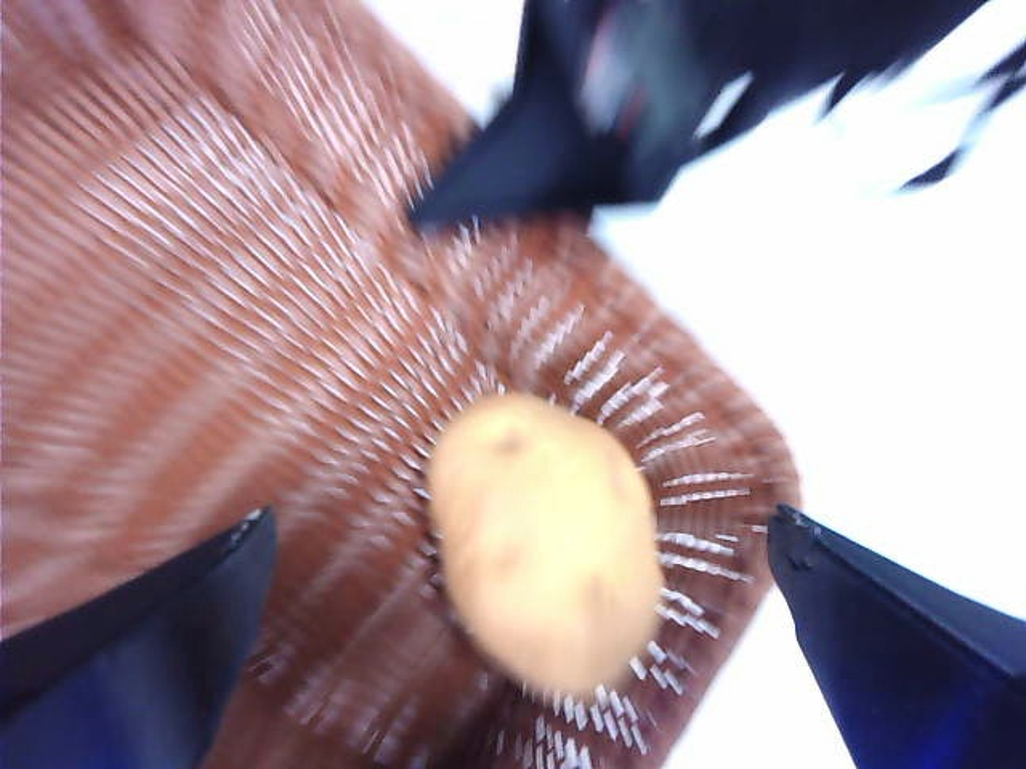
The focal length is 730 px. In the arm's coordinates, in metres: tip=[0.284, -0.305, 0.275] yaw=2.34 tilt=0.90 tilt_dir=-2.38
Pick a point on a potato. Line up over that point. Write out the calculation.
Potato: pixel (542, 519)
Going straight down, the gripper lands at: (525, 620)
Error right in the picture ≈ 0.005 m
Error up in the picture ≈ 0.024 m
Picture right, in the arm's axes = (cos(yaw), sin(yaw)) = (cos(2.34), sin(2.34)) = (-0.696, 0.718)
Picture up, in the arm's axes = (-sin(yaw), cos(yaw)) = (-0.718, -0.696)
Move = error right · picture right + error up · picture up = 0.005 · (-0.696, 0.718) + 0.024 · (-0.718, -0.696) = (-0.021, -0.013) m
New position = tip + move = (0.284, -0.305) + (-0.021, -0.013) = (0.263, -0.318) m
Length of the move = √((-0.021)² + (-0.013)²) = 0.025 m
Lined up before moving (within 0.02 m)? 0.025 ≥ 0.02, so no
